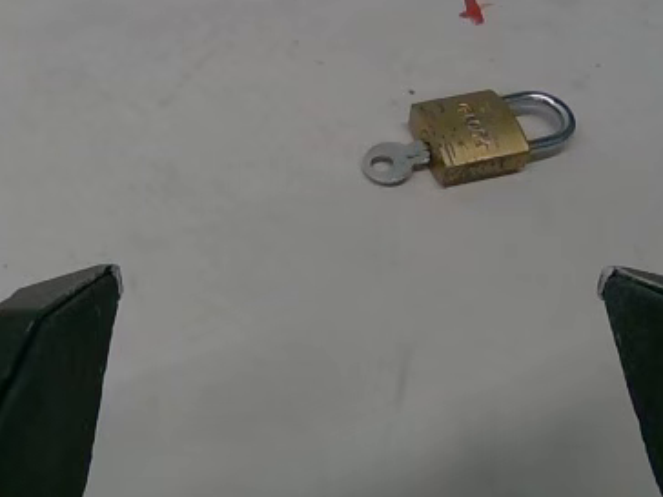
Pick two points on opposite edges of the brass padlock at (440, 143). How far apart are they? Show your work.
Real size ≈ 5.5 cm
Opposite edges: (364, 157), (574, 119)
Size in pixels = √((574 − 364)² + (157 − 119)²) = 213 px
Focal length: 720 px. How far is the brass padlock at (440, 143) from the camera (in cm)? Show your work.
Distance from the camera = focal length × real size ÷ size in pixels = 720 × 5.5 ÷ 213 = 18.6 cm
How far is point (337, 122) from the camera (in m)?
0.182
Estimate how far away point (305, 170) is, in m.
0.173
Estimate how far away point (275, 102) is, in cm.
18.6
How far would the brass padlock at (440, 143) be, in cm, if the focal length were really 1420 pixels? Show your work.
Distance from the camera = focal length × real size ÷ size in pixels = 1420 × 5.5 ÷ 213 = 36.7 cm
